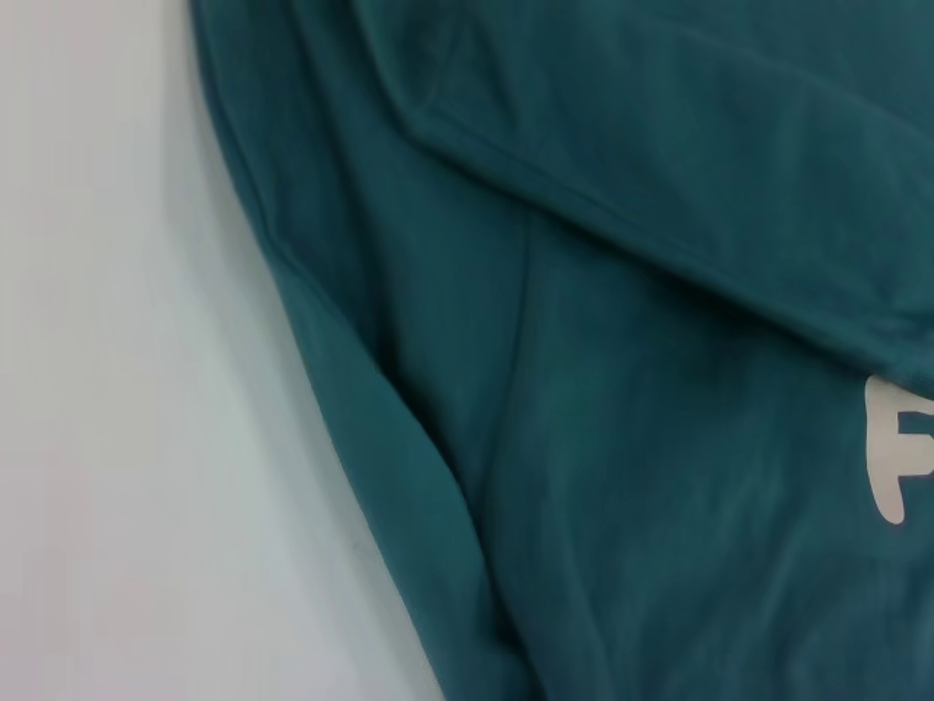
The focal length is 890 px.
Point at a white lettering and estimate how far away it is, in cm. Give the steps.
Position in the image: (898, 468)
Endpoints: (898, 389), (898, 525)
Size in pixels = 525 - 389 = 136 px
Physical size: about 4.4 cm
Depth = focal length * physical size / size in pixels = 890 * 4.4 / 136 = 28.8 cm
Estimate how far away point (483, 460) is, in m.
0.209
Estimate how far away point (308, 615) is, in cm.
18.7
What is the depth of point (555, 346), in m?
0.226
